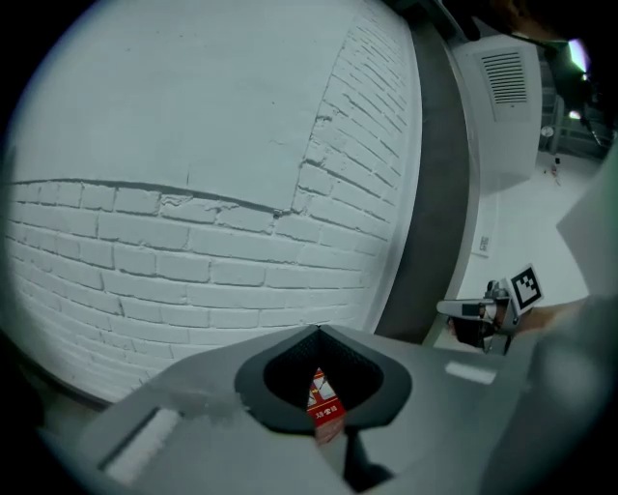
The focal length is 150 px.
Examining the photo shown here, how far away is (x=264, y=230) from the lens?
30.7 cm

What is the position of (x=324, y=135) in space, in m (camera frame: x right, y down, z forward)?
(0.032, -0.281, 0.313)

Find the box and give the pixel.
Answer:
(324,407)

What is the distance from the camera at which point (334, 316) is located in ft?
1.550

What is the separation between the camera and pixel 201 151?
0.208 m

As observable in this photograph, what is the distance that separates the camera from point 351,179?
380 mm

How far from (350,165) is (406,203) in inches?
11.66

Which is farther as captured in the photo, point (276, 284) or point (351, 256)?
point (351, 256)

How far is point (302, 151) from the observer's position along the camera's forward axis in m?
0.300

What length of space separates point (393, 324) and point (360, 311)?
0.156m

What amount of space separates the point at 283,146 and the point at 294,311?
0.420m

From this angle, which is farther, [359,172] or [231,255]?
[359,172]

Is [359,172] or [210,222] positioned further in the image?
[359,172]

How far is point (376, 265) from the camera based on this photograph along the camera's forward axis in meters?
0.512

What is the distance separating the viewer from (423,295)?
44.3 centimetres

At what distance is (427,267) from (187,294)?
2.349ft

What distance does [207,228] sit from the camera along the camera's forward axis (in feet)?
0.826

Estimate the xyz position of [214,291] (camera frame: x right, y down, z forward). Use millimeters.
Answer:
(-218, 98, 283)
